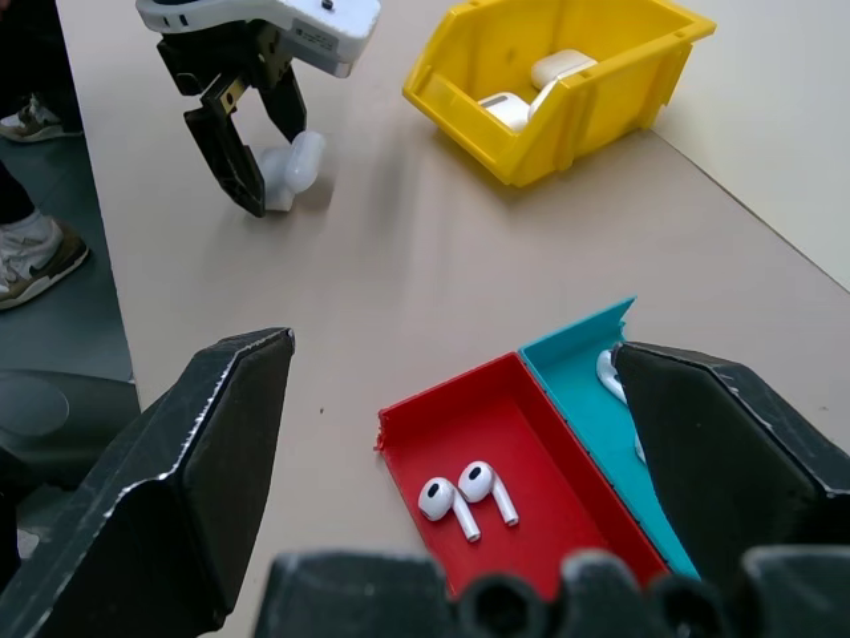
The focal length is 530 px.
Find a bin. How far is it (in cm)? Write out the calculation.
Position in the image: (485, 45)
Edge pixels: (404, 93), (671, 93)
Size in pixels = 671 - 404 = 267 px
Real size ~ 19.0 cm
Distance from the camera = focal length * real size / size in pixels = 530 * 19.0 / 267 = 37.7 cm
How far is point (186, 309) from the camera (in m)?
0.298
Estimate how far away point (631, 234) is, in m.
0.329
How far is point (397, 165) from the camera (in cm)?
37.2
